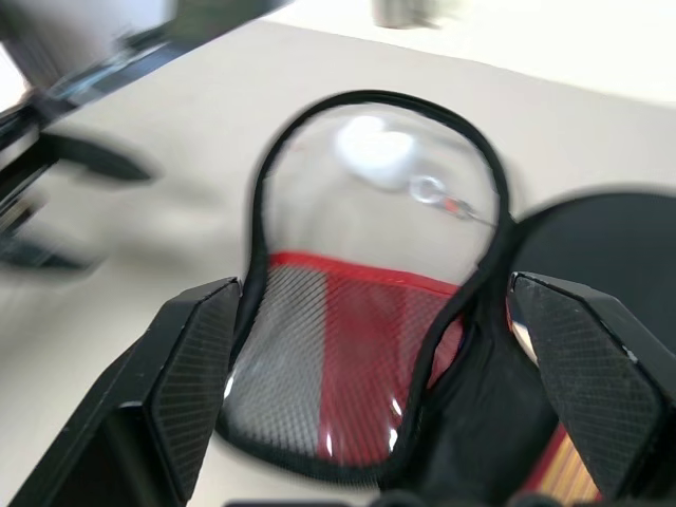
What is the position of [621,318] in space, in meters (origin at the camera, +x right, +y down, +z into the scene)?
(0.051, 0.012, 0.073)

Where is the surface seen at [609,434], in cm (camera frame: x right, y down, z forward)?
(4.7, 3.1, 7.0)

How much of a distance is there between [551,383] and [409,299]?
0.123 metres

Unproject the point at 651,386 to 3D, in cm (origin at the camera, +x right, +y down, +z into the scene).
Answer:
(4.7, 1.9, 6.0)

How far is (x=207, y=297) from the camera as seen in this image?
8.3 centimetres

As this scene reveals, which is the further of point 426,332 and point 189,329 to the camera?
point 426,332

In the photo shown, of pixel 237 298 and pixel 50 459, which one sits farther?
pixel 237 298

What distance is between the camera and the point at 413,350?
19.7 centimetres

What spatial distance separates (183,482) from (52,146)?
228 millimetres

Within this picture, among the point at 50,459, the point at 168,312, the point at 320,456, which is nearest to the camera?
the point at 50,459

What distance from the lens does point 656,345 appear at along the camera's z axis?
67mm

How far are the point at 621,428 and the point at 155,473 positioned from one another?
0.075 metres

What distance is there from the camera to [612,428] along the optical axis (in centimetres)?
6.9

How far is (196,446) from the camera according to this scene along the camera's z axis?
2.94 inches

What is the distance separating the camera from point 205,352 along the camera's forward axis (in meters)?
0.080

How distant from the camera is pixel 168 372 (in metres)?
0.064

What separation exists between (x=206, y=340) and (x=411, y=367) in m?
0.133

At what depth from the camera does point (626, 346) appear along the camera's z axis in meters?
0.066

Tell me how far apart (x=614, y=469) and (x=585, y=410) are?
10 mm

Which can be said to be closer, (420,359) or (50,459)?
(50,459)

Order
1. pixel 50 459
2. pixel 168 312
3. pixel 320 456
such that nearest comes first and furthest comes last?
1. pixel 50 459
2. pixel 168 312
3. pixel 320 456

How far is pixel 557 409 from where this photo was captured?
0.088 metres
